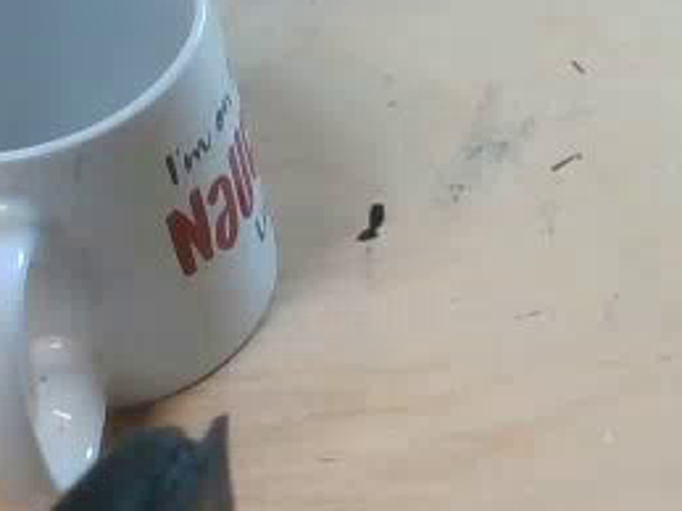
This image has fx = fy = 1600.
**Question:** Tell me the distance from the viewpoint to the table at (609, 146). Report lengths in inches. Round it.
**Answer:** 17 inches

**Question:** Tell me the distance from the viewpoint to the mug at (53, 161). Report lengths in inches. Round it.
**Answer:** 13 inches

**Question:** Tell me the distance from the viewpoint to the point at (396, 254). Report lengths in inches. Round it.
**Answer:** 17 inches

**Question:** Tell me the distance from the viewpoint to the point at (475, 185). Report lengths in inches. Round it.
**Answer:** 17 inches

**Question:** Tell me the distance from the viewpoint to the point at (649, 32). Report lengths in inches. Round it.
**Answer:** 18 inches

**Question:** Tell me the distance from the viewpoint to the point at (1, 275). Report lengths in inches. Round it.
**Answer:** 13 inches

